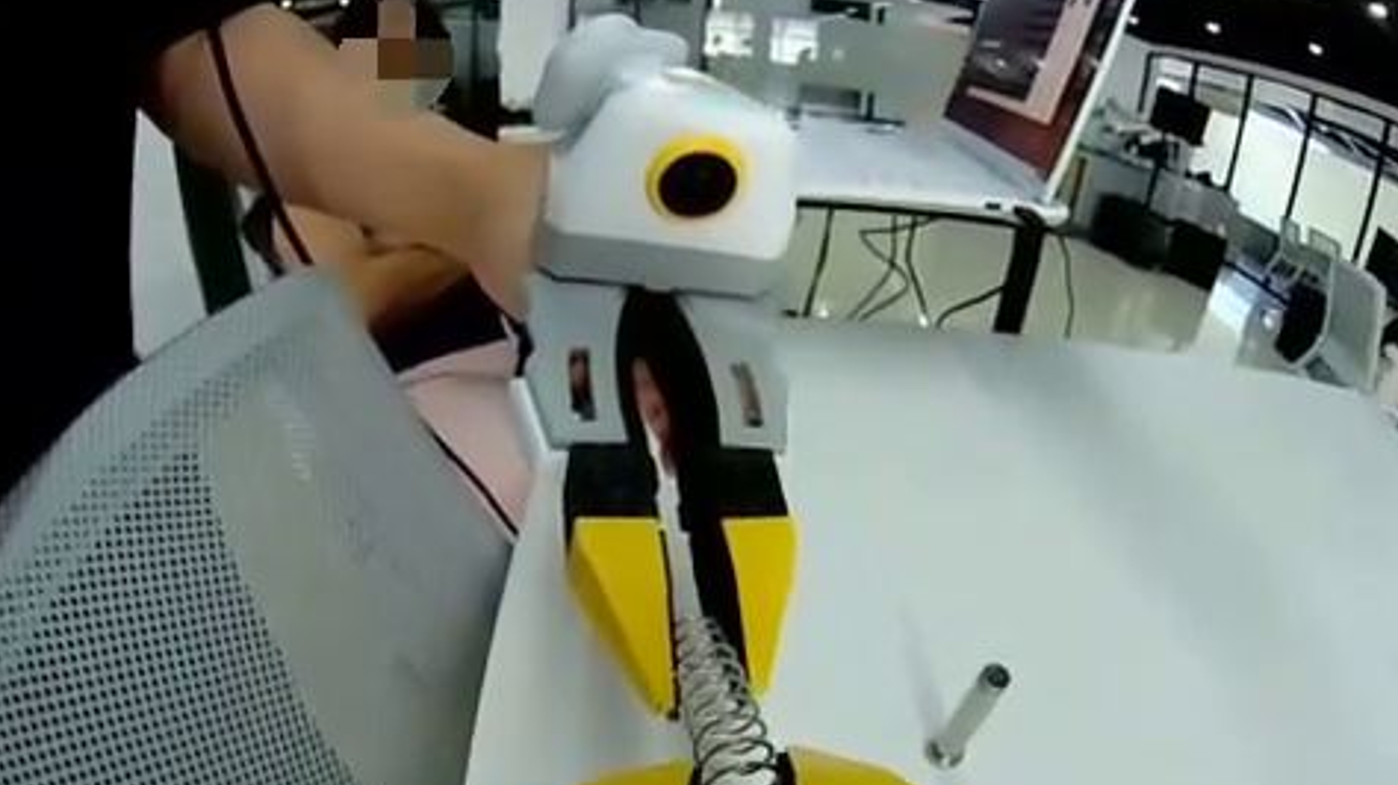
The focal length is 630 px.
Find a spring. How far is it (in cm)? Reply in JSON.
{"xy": [735, 756], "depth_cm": 12.3}
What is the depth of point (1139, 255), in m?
3.850
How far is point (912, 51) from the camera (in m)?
4.087
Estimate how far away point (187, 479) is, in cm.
14.9
